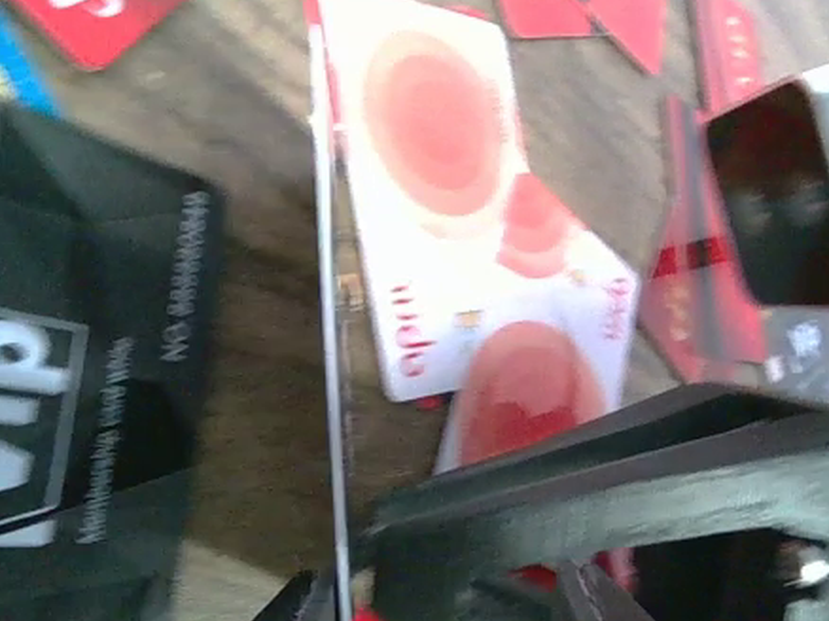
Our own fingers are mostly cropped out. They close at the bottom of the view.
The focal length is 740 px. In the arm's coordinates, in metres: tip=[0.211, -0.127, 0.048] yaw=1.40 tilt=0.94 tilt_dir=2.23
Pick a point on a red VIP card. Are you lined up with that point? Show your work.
Red VIP card: pixel (727, 40)
Going straight down, the gripper lands at: (348, 595)
Offset right in the image ≈ 0.180 m
Offset up in the image ≈ 0.182 m
Image right, in the arm's axes = (cos(yaw), sin(yaw)) = (cos(1.40), sin(1.40)) = (0.170, 0.985)
Image up, in the arm's axes = (-sin(yaw), cos(yaw)) = (-0.985, 0.170)
Move = offset right · image right + offset up · image up = 0.180 · (0.170, 0.985) + 0.182 · (-0.985, 0.170) = (-0.149, 0.208) m
New position = tip + move = (0.211, -0.127) + (-0.149, 0.208) = (0.062, 0.081) m
Distance to move = √((-0.149)² + 0.208²) = 0.256 m
Lined up (within 0.02 m)? 0.256 ≥ 0.02, so no
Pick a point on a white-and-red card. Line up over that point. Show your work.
White-and-red card: pixel (470, 248)
Going straight down, the gripper lands at: (348, 595)
Offset right in the image ≈ 0.043 m
Offset up in the image ≈ 0.068 m
Image right, in the arm's axes = (cos(yaw), sin(yaw)) = (cos(1.40), sin(1.40)) = (0.170, 0.985)
Image up, in the arm's axes = (-sin(yaw), cos(yaw)) = (-0.985, 0.170)
Move = offset right · image right + offset up · image up = 0.043 · (0.170, 0.985) + 0.068 · (-0.985, 0.170) = (-0.060, 0.054) m
New position = tip + move = (0.211, -0.127) + (-0.060, 0.054) = (0.151, -0.073) m
Distance to move = √((-0.060)² + 0.054²) = 0.081 m
Lined up already (within 0.02 m)? 0.081 ≥ 0.02, so no
